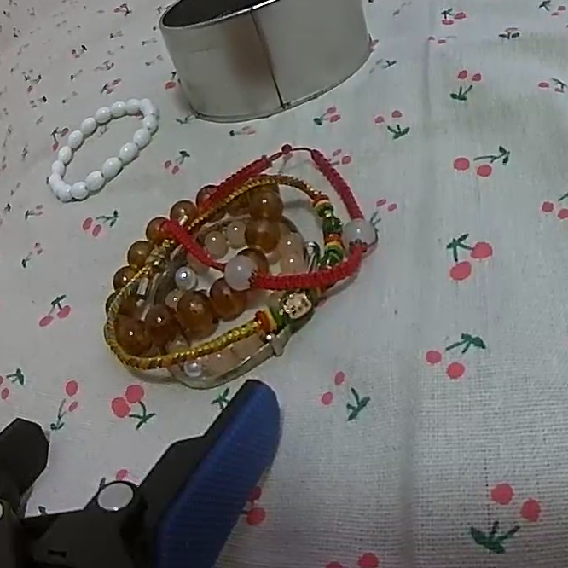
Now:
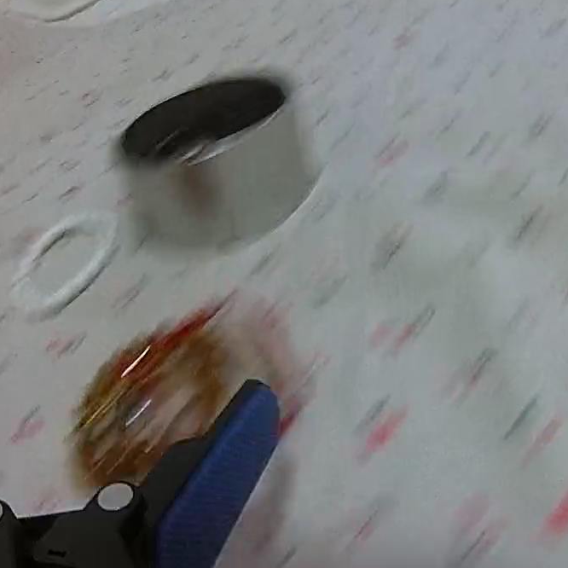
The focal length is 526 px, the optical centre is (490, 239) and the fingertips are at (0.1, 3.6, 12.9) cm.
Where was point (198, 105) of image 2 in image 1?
out of view
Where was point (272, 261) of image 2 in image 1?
[329, 117]
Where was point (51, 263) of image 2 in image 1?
[89, 151]
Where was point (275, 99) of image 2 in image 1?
out of view
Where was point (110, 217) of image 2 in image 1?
[150, 102]
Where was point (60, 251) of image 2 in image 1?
[99, 138]
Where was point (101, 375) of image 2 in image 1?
[146, 236]
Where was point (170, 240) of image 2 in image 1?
[215, 116]
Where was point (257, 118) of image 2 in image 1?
out of view
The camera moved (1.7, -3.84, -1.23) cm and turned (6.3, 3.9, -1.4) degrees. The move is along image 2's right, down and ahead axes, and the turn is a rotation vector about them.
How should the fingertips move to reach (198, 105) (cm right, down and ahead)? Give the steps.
Same point in image 1: out of view, so can't triangulate
Depth ≈ 25.3 cm
Right of the camera ≈ -16.2 cm
Down from the camera ≈ -7.5 cm
Offset = (right, down, depth) − fingertips = (-16.2, -7.5, 25.3) − (0.1, 3.6, 12.9) = (-16.3, -11.1, 12.4) cm
Is that point where the fingertips would close? no
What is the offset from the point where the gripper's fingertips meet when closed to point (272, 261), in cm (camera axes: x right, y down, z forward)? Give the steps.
Same point in image 1: (329, 117)
Lens distortion: too large to triangulate
Depth ≈ 21.3 cm
Right of the camera ≈ -9.4 cm
Down from the camera ≈ 0.9 cm
Offset = (right, down, depth) − fingertips = (-9.4, 0.9, 21.3) − (0.1, 3.6, 12.9) = (-9.5, -2.7, 8.4) cm
Is that point where the fingertips would close? no
